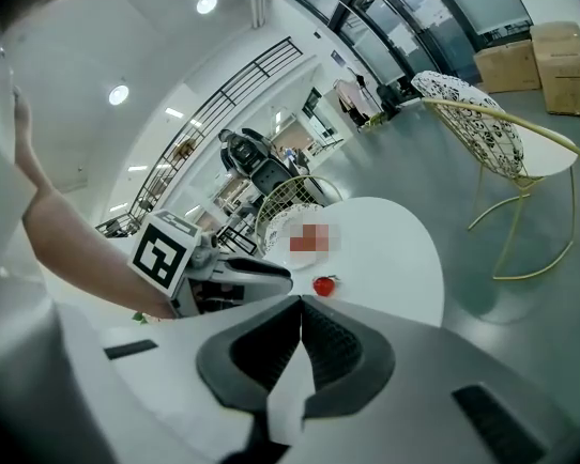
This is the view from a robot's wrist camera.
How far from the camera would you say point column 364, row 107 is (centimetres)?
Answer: 300
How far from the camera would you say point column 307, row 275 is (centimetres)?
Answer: 30
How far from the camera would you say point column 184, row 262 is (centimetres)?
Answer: 15
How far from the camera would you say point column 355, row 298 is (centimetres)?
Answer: 19
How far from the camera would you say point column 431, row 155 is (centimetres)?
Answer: 118
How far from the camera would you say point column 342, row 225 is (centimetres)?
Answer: 33
